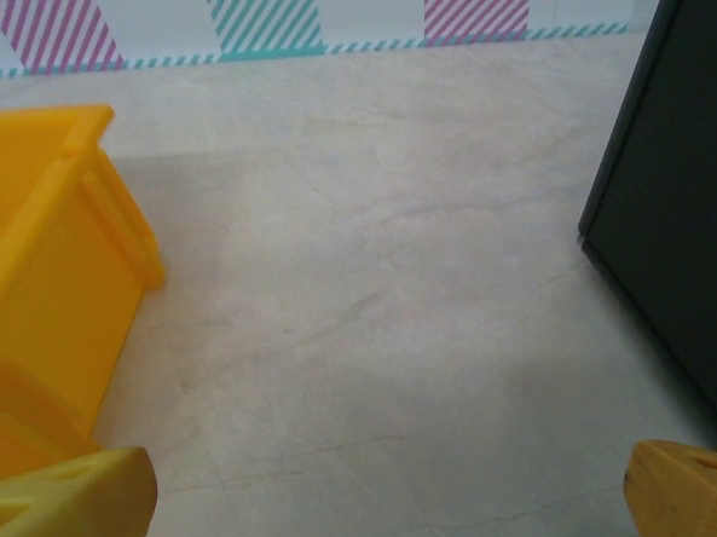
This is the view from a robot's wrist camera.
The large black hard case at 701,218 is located 0.125 m from the end effector's fingertips.
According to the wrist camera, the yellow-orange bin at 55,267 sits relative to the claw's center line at 0.008 m up.
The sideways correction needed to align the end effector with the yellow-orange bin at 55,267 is 0.115 m to the left.
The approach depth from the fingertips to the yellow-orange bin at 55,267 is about 0.082 m.
